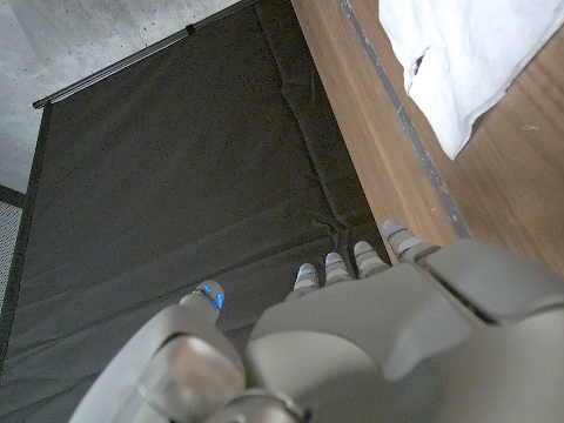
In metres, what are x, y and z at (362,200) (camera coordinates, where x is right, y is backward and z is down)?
(0.160, -0.511, -0.020)

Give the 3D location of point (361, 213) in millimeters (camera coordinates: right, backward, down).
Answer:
(155, -502, 4)

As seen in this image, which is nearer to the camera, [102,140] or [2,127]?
[102,140]

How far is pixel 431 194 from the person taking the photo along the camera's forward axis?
9.62 inches

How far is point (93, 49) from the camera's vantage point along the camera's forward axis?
925mm

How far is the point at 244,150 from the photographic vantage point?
633 millimetres

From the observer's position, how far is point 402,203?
32.6 cm

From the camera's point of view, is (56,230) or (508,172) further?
(56,230)

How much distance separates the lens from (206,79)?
0.774 m

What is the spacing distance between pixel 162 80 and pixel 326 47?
0.556 metres

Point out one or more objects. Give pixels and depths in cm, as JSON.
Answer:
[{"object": "white crumpled tissue", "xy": [477, 53], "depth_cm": 13.3}]

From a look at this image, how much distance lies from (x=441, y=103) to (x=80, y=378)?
0.702 meters

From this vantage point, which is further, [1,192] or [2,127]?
[1,192]

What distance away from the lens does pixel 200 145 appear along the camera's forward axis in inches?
26.71

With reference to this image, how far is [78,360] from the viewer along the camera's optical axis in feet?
1.736

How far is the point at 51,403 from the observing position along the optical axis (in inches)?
20.03

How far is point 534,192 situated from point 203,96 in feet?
2.498
